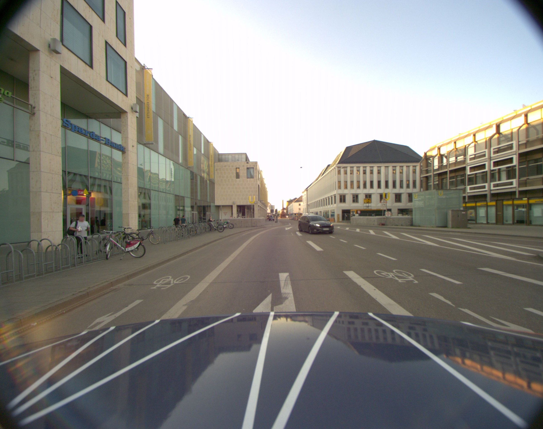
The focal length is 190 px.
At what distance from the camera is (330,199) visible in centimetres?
4846

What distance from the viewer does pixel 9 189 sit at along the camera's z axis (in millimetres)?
9920

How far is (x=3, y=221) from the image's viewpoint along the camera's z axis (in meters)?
9.71

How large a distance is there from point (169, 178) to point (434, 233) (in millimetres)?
28818

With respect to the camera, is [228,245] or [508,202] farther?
[508,202]

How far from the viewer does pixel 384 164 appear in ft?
141

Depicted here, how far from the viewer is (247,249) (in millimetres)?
9420

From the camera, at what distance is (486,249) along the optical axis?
25.4ft

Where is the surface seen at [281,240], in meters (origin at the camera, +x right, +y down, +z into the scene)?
(0.56, 1.52, 12.36)

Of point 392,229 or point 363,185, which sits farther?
point 363,185

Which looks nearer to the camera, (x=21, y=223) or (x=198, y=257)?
(x=198, y=257)

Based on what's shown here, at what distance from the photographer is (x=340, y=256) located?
23.2 ft

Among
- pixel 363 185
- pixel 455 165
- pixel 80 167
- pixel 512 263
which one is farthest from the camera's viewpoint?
pixel 363 185

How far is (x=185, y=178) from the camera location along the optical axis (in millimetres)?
29433

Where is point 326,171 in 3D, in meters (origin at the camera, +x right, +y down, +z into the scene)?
(15.53, -12.91, 55.07)

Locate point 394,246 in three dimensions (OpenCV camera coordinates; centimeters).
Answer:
(561, 135, 875)

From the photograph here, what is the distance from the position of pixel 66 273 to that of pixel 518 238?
74.3 ft

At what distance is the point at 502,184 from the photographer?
22.7 m

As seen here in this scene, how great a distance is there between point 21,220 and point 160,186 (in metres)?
13.1

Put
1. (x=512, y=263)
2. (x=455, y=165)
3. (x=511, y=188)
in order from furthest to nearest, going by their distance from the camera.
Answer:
(x=455, y=165)
(x=511, y=188)
(x=512, y=263)

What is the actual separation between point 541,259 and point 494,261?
3.69 ft

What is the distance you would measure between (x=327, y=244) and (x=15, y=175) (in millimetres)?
17052

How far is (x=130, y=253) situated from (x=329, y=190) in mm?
47997
